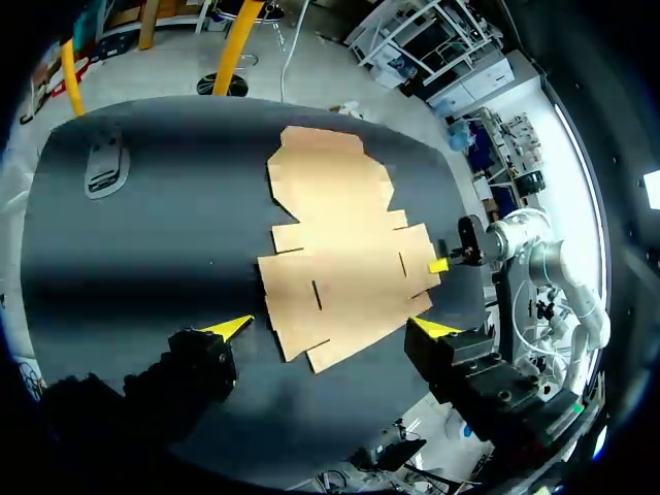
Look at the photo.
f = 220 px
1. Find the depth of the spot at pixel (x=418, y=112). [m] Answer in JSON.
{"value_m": 2.66}
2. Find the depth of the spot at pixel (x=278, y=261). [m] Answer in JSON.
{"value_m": 0.28}
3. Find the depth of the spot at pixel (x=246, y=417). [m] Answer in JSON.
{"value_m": 0.20}
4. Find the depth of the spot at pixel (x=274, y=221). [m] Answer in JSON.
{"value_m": 0.30}
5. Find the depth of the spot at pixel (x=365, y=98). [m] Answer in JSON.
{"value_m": 1.94}
